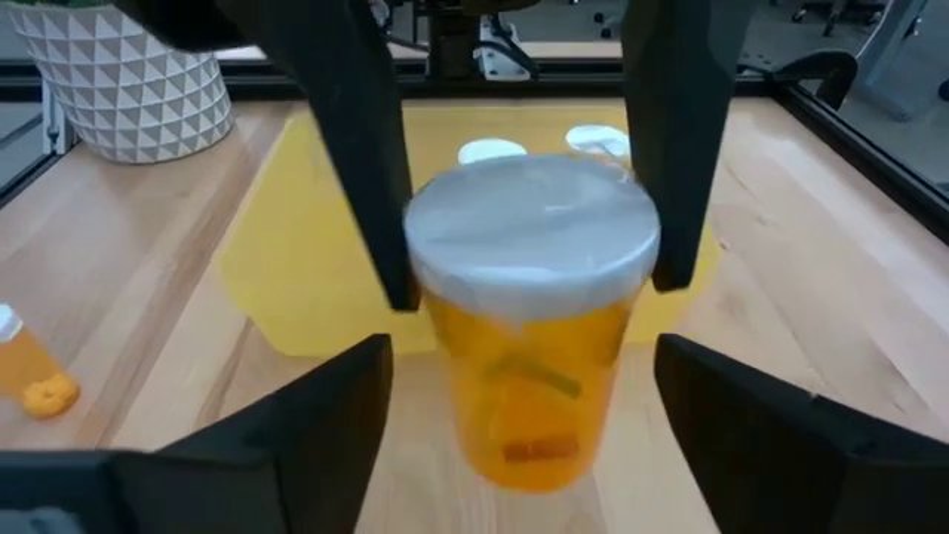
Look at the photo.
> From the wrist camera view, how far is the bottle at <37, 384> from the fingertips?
26.3 cm
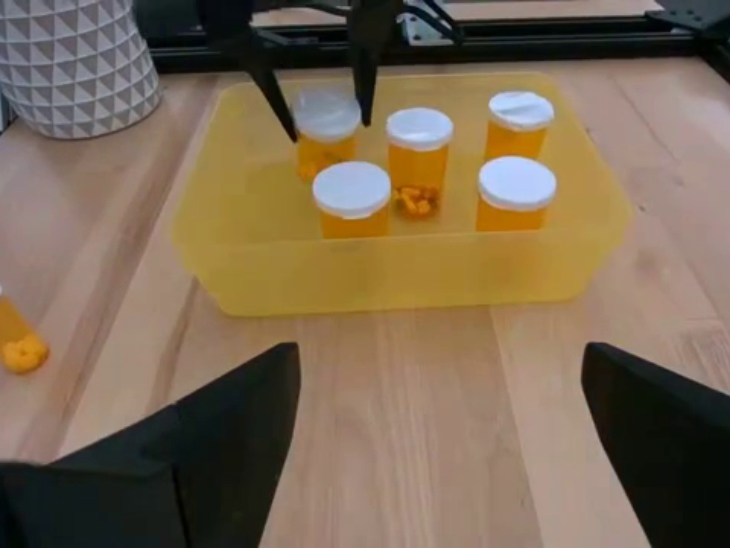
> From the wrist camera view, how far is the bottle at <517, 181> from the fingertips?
19.7 cm
